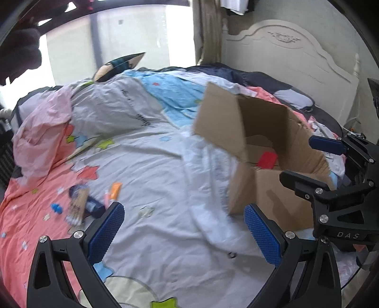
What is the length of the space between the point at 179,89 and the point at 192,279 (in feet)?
2.298

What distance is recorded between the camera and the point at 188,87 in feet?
2.131

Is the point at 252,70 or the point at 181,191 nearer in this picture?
the point at 181,191

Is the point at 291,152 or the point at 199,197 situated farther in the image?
the point at 291,152

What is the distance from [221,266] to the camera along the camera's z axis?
0.684 feet

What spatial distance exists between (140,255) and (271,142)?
1.545ft

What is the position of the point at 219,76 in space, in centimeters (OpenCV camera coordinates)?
(21.0, -51.8, 75.0)

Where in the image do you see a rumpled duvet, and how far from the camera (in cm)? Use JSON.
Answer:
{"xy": [151, 166], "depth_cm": 38.4}

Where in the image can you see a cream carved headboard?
(291, 52)

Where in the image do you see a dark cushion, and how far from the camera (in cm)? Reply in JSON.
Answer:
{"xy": [120, 66], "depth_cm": 69.2}

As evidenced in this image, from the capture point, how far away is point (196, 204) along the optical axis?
267 millimetres

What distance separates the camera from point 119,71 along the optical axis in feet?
2.316

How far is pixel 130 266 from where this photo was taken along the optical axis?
20.9 centimetres

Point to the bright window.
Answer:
(132, 36)

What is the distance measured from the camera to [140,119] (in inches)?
20.47

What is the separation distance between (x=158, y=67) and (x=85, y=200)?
1439mm

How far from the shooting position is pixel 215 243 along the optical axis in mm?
206

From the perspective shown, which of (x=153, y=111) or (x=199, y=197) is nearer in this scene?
(x=199, y=197)

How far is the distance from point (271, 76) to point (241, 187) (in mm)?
1370

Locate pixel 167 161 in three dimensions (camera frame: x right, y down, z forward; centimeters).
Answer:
(-4.4, -0.5, 39.6)

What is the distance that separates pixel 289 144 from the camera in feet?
1.035
